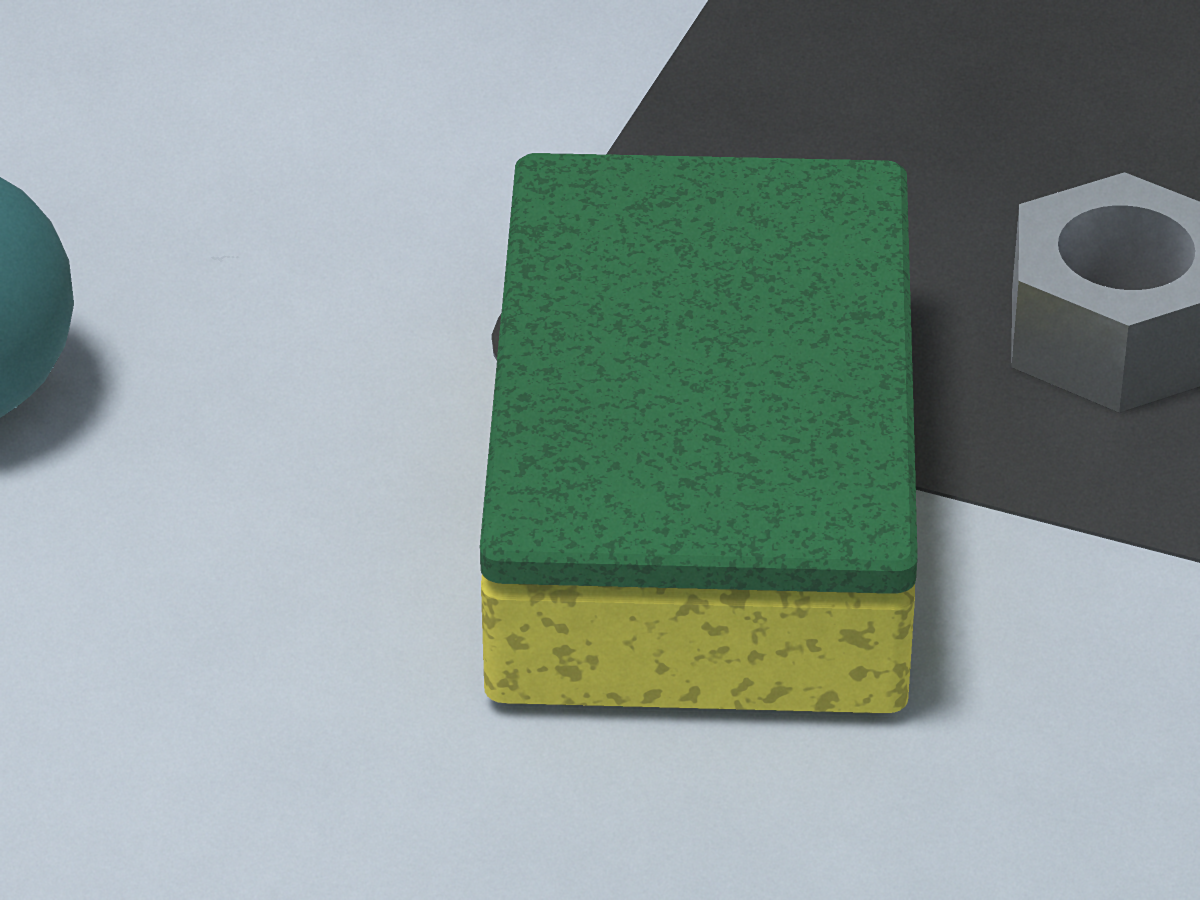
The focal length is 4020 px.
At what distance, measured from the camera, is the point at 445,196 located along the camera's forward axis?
2.098ft

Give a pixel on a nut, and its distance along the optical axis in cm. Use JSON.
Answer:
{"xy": [1109, 291], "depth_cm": 59.3}

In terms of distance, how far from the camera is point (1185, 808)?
1.766ft

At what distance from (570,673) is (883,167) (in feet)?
0.324

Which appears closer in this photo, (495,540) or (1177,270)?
(495,540)

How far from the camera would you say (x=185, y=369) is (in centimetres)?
60.8

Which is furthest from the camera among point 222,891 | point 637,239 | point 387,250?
point 387,250

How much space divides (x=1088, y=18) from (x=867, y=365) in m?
0.136

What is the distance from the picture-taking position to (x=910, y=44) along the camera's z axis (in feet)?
2.196

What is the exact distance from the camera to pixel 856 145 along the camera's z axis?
2.127 feet

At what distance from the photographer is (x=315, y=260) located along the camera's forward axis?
627mm

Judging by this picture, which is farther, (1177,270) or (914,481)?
(1177,270)

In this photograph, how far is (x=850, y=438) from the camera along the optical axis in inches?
21.62

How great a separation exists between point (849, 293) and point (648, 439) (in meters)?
0.043

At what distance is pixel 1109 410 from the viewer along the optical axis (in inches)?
23.57

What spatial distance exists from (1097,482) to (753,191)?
6.6 centimetres

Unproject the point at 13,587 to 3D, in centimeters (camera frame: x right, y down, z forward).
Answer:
(-8.3, 2.0, 57.2)

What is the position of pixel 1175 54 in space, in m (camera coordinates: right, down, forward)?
(0.095, -0.066, 0.667)
